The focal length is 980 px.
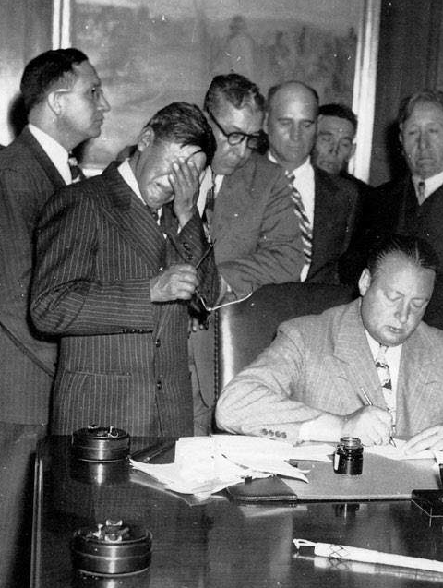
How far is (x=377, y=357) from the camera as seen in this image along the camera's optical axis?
2.86 meters

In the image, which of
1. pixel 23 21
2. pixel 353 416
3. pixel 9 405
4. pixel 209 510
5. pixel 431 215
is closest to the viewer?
pixel 209 510

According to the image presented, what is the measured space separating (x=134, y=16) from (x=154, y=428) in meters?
2.89

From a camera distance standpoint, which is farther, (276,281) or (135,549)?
(276,281)

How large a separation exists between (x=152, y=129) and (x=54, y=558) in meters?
1.51

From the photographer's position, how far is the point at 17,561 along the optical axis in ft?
9.88

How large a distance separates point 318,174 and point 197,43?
136 centimetres

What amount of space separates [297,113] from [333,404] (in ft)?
5.18

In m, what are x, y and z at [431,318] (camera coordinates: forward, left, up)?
(3.69, -0.79, -0.09)

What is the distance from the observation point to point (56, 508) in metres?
1.76

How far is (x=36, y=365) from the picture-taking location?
3147 mm

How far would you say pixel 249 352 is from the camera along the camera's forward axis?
2.89m

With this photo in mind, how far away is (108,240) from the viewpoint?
8.74 feet

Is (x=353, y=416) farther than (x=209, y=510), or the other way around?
(x=353, y=416)

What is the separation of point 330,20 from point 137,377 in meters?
3.21

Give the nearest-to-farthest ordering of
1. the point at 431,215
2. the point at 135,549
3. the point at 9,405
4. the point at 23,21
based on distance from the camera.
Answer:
the point at 135,549 < the point at 9,405 < the point at 431,215 < the point at 23,21

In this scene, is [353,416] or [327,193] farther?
[327,193]

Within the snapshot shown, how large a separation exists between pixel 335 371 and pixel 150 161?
2.61 feet

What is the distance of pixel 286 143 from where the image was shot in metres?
3.98

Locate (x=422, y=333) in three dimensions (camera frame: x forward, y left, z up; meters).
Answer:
(2.95, -0.61, -0.12)

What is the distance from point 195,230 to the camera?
2915 mm

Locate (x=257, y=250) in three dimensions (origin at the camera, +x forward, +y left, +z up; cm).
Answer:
(338, -13, 15)

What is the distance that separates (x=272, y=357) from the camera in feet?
9.07
